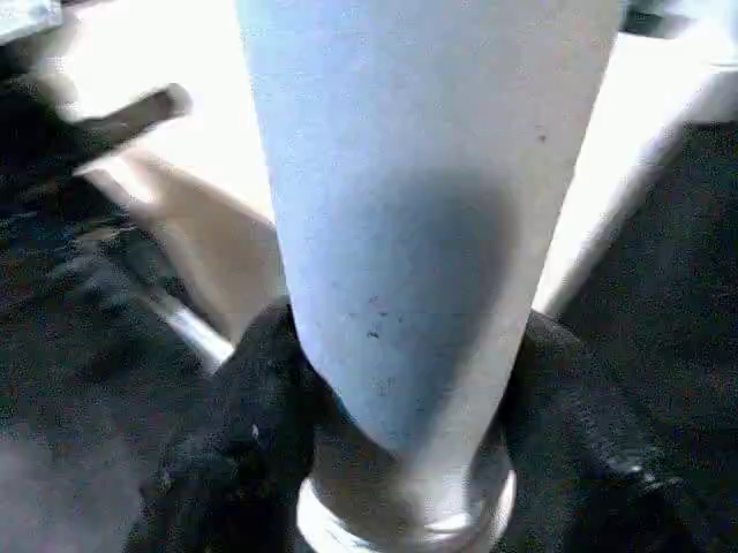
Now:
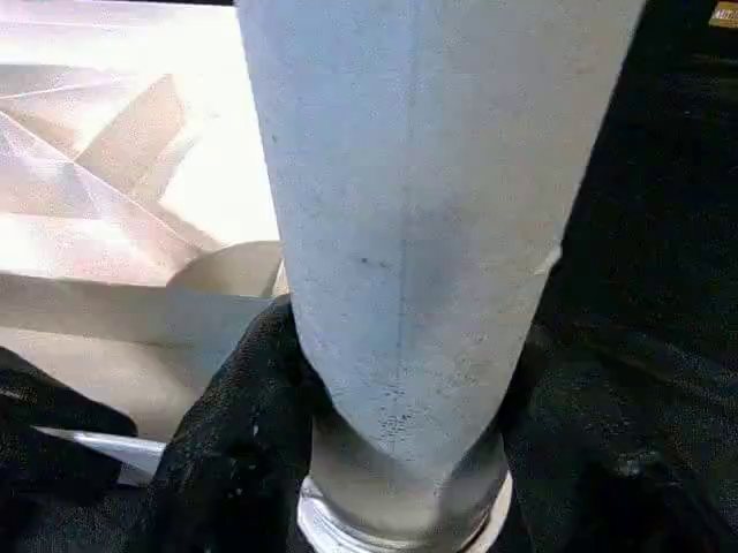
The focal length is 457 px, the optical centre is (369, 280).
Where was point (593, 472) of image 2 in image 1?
on the gripper
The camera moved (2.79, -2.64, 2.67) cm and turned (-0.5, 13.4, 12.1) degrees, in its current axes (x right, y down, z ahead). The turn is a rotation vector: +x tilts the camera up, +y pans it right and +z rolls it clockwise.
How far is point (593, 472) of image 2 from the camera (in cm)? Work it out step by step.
Same point in image 1: it moves with the camera, so can't triangulate
Estimated depth ≈ 6.7 cm
